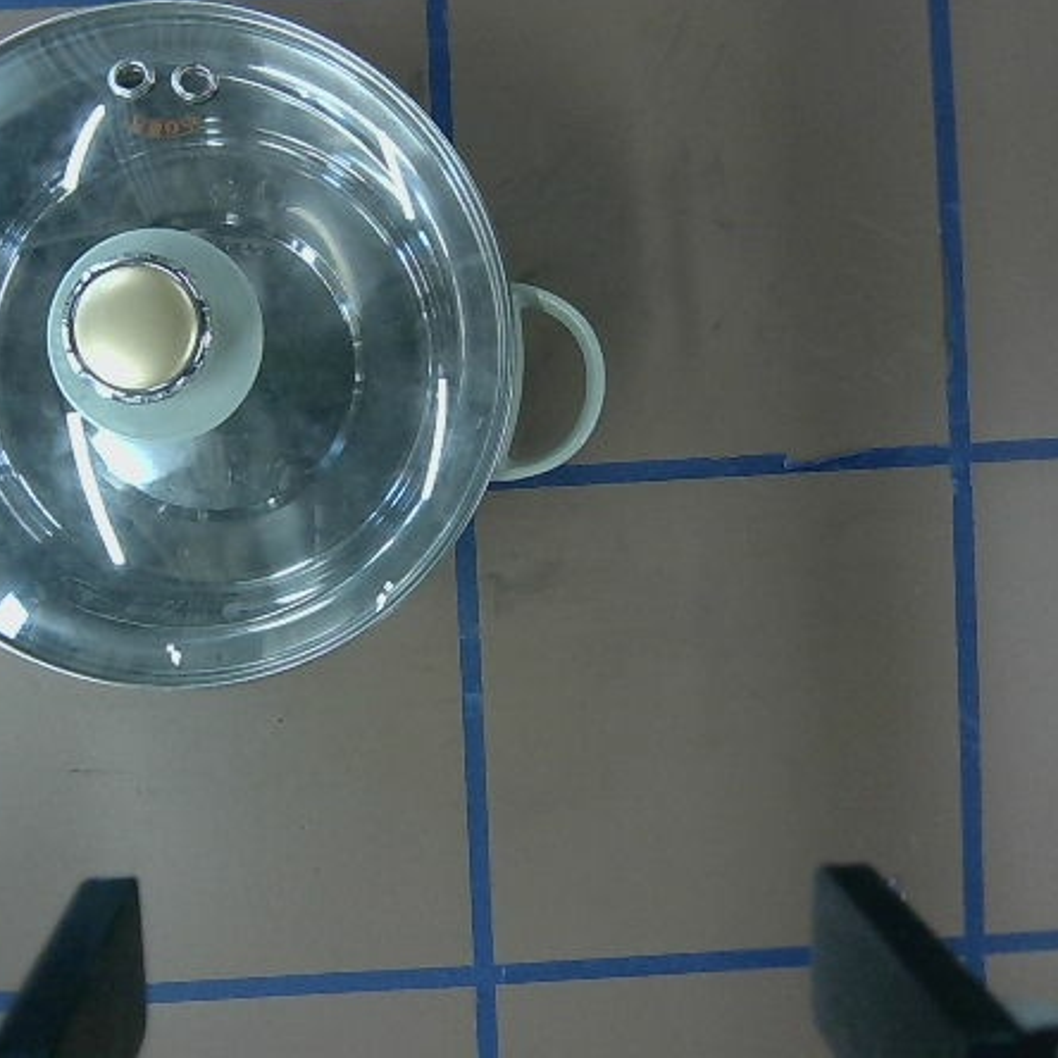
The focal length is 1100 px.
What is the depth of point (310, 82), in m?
0.39
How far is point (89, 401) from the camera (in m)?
0.34
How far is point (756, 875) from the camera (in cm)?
52.8
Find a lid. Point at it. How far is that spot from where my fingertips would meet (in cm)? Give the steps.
Where the fingertips would meet: at (470, 892), depth ≈ 16.0 cm
Lid: at (177, 332), depth ≈ 32.5 cm
Forward = object depth − fingertip depth = 32.5 − 16.0 = 16.5 cm
Right of the fingertips ≈ -7.5 cm
Down from the fingertips ≈ -10.3 cm
Distance = √(forward² + right² + down²) = √(16.5² + (-7.5)² + (-10.3)²) = 20.8 cm
